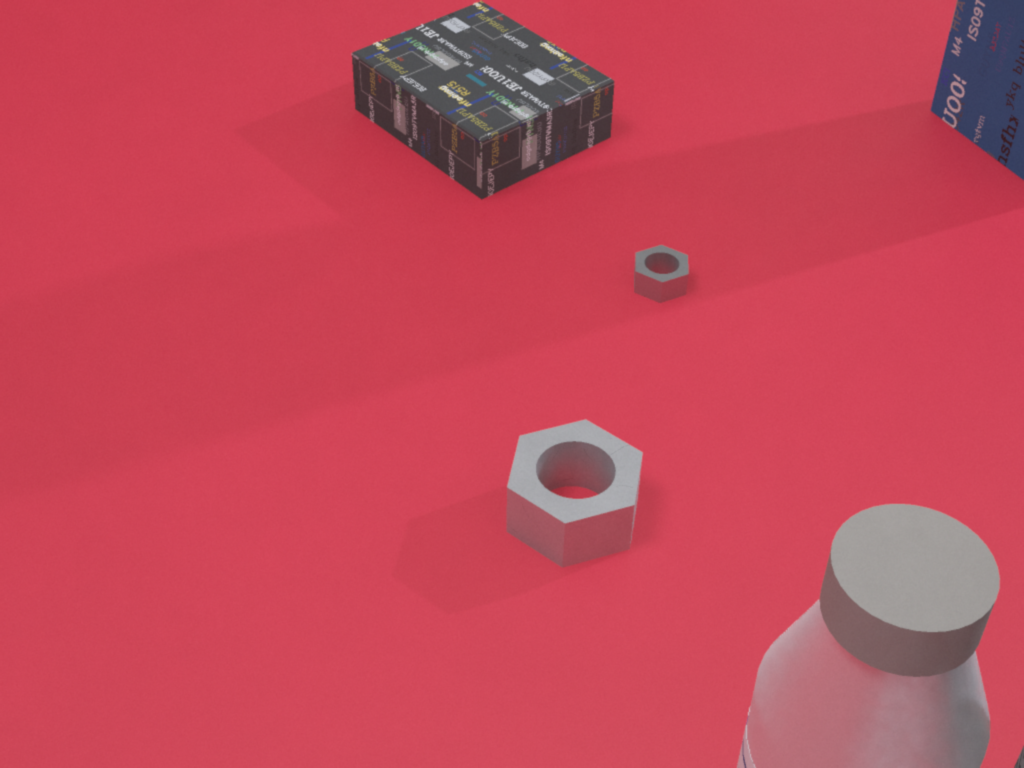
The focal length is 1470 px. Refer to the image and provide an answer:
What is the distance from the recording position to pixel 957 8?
60.0cm

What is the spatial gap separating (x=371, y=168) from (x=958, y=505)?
0.270 metres

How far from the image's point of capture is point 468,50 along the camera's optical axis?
24.05 inches

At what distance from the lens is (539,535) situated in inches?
17.44

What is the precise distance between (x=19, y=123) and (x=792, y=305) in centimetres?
33.0

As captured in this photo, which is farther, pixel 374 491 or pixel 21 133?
pixel 21 133

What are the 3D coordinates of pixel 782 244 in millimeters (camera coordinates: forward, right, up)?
(564, 104, 54)

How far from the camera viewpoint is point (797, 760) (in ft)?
0.925

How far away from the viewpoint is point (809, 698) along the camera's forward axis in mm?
278

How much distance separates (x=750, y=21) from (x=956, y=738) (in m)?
0.478

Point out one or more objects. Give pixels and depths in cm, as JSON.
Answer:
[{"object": "box", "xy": [482, 97], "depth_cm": 58.4}]

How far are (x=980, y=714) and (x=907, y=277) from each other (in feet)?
0.965

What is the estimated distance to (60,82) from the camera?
2.106 feet

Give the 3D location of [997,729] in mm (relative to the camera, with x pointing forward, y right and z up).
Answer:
(405, 134, -95)

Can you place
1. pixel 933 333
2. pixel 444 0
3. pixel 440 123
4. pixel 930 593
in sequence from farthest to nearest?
pixel 444 0 > pixel 440 123 > pixel 933 333 > pixel 930 593

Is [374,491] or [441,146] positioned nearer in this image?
[374,491]

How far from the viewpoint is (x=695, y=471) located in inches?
18.70

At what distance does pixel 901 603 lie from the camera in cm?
25.9
